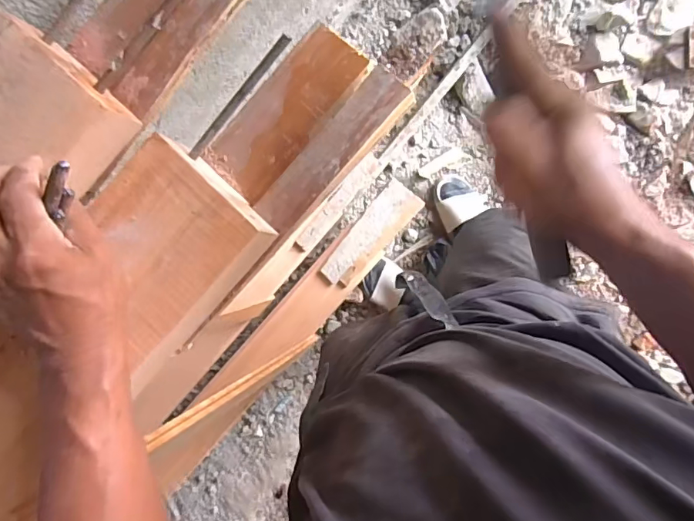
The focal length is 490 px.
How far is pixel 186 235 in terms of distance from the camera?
1.141 ft

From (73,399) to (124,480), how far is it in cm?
6.0

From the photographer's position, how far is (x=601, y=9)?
3.717 feet

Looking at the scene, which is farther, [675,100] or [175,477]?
[175,477]

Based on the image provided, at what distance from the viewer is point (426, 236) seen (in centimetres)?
122.4

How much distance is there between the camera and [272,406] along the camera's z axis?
131.5 centimetres

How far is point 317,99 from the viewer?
38.2 cm

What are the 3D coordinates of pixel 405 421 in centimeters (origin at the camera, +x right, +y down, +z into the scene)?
(3.7, 10.0, 31.1)

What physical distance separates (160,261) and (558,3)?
120.9cm

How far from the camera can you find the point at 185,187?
0.346 metres

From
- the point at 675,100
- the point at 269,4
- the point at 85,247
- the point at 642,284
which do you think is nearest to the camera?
the point at 642,284

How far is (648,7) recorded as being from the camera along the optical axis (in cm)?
114.4

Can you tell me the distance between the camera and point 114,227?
1.172 feet

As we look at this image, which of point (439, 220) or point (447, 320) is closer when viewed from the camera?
point (447, 320)

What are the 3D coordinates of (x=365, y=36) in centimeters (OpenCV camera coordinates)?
(4.6, -54.6, 115.5)

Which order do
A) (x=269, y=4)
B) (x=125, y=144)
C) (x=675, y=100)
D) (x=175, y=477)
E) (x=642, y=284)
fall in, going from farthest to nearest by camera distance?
(x=175, y=477) > (x=675, y=100) > (x=269, y=4) > (x=125, y=144) > (x=642, y=284)

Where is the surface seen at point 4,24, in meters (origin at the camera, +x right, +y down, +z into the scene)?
(-0.227, -0.158, 0.329)

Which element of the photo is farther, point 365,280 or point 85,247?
point 365,280

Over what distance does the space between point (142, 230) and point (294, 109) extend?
0.146 meters

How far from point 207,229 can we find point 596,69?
3.811 feet

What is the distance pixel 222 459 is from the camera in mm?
1338

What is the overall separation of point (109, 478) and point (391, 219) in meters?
0.876

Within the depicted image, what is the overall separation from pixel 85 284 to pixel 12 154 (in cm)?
10.6
